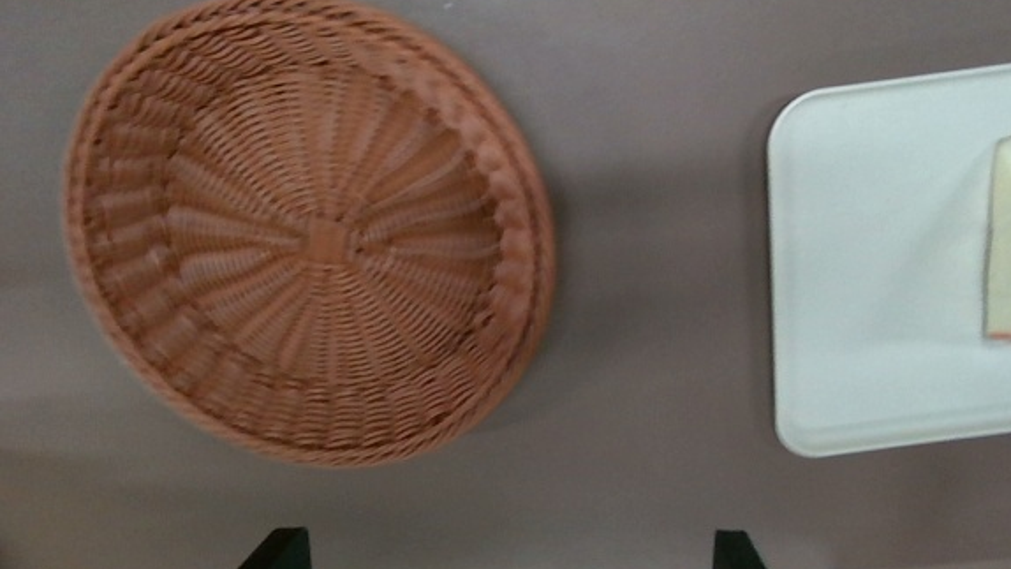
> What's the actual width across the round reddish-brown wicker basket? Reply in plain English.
Just about 286 mm.
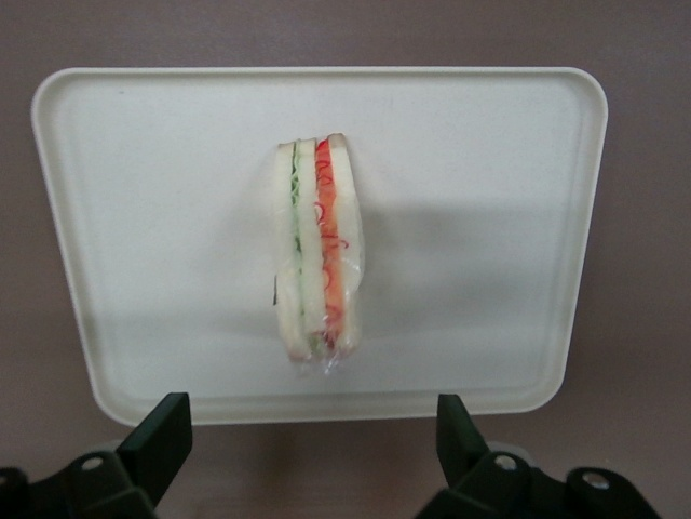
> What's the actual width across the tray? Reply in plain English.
Just about 271 mm.
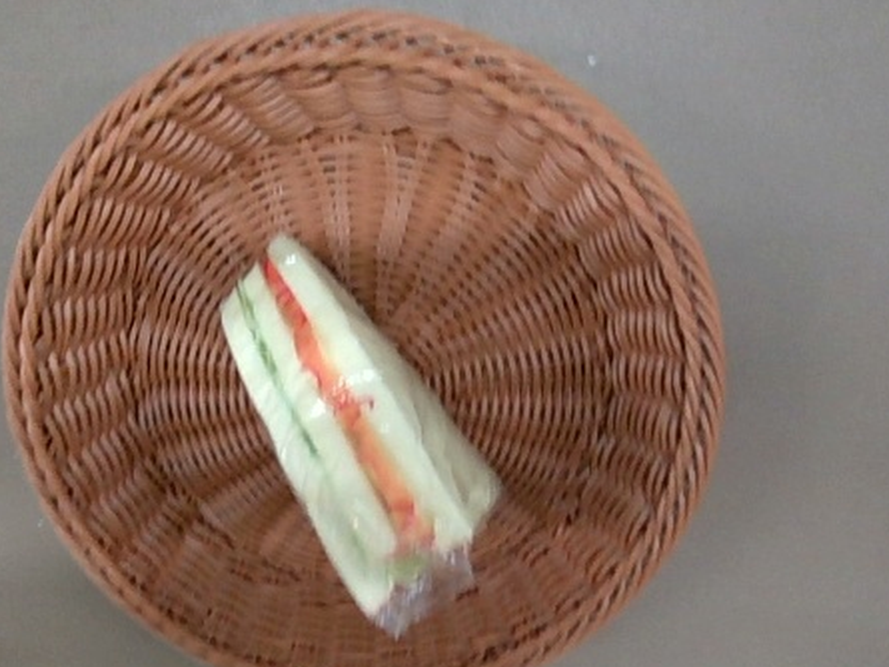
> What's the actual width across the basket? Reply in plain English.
Just about 286 mm.
